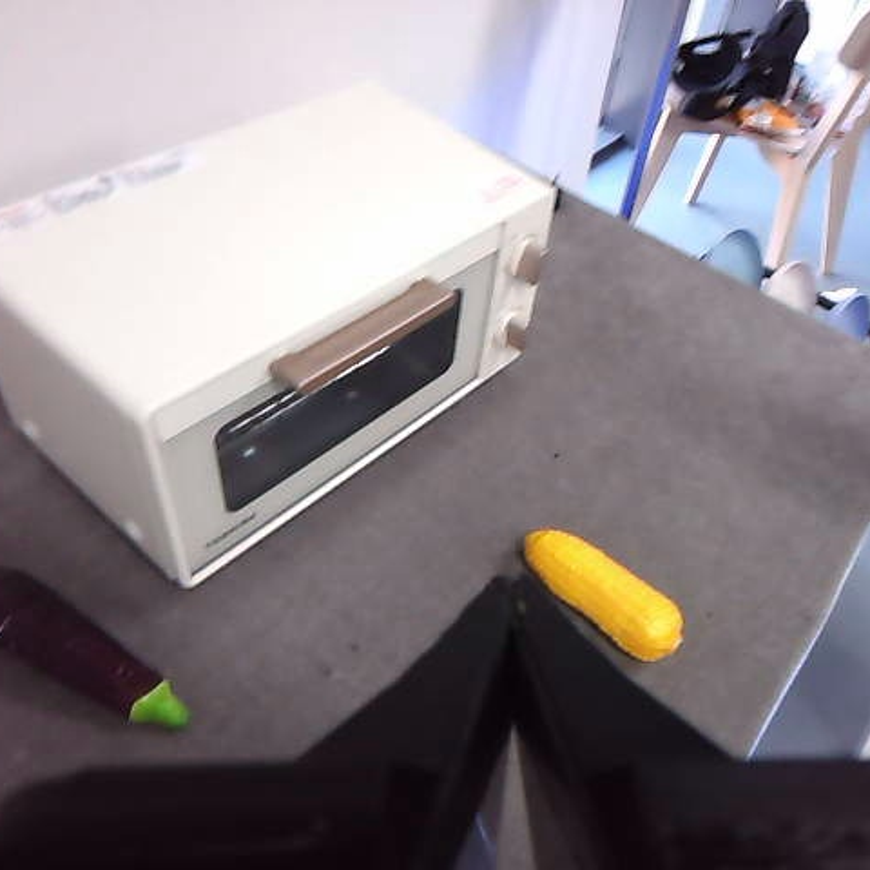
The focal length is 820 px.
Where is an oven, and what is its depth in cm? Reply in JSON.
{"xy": [191, 270], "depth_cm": 49.5}
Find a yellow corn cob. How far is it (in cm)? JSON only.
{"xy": [602, 595], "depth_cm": 58.4}
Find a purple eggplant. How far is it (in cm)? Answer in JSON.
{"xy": [71, 646], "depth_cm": 51.0}
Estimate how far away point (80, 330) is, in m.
0.45
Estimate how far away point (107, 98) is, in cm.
78.0
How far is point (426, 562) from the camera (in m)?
0.62
